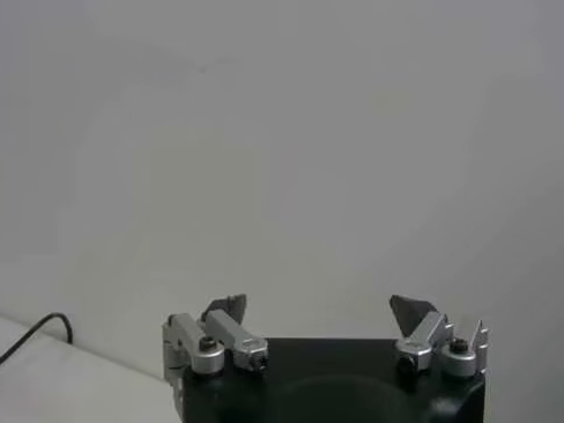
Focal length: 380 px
Distance of the point at column 274, row 195 from camera < 900 mm?
A. Yes B. No

A. Yes

Distance of the point at column 363, row 324 from camera < 1000 mm?
A. No B. Yes

B. Yes

Distance of the point at column 324, row 327 from camera < 800 mm?
A. Yes B. No

A. Yes

Distance of the point at column 546, row 88 from camera < 1000 mm?
A. Yes B. No

A. Yes

